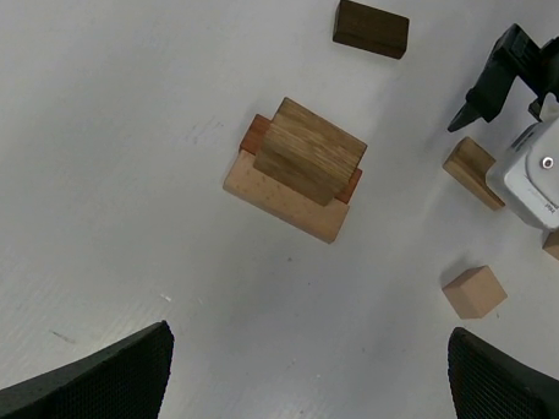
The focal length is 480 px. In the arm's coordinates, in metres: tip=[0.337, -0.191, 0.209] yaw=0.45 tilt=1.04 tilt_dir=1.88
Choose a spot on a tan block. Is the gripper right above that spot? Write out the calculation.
Tan block: pixel (476, 293)
Spot straight below the gripper: (254, 340)
Offset right in the picture ≈ 0.163 m
Offset up in the picture ≈ 0.037 m
Picture right, in the arm's axes = (cos(yaw), sin(yaw)) = (cos(0.45), sin(0.45)) = (0.900, 0.435)
Picture up, in the arm's axes = (-sin(yaw), cos(yaw)) = (-0.435, 0.900)
Move = offset right * picture right + offset up * picture up = 0.163 * (0.900, 0.435) + 0.037 * (-0.435, 0.900) = (0.131, 0.104) m
Goal = tip + move = (0.337, -0.191) + (0.131, 0.104) = (0.468, -0.087) m
Distance to move = sqrt(0.131^2 + 0.104^2) = 0.167 m
Lined up (within 0.02 m)? 0.167 >= 0.02, so no
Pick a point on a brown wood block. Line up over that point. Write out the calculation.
Brown wood block: pixel (367, 28)
Spot straight below the gripper: (254, 340)
Offset right in the picture ≈ 0.079 m
Offset up in the picture ≈ 0.246 m
Picture right, in the arm's axes = (cos(yaw), sin(yaw)) = (cos(0.45), sin(0.45)) = (0.900, 0.435)
Picture up, in the arm's axes = (-sin(yaw), cos(yaw)) = (-0.435, 0.900)
Move = offset right * picture right + offset up * picture up = 0.079 * (0.900, 0.435) + 0.246 * (-0.435, 0.900) = (-0.036, 0.256) m
Goal = tip + move = (0.337, -0.191) + (-0.036, 0.256) = (0.301, 0.065) m
Distance to move = sqrt((-0.036)^2 + 0.256^2) = 0.259 m
Lined up before the move (within 0.02 m)? 0.259 >= 0.02, so no
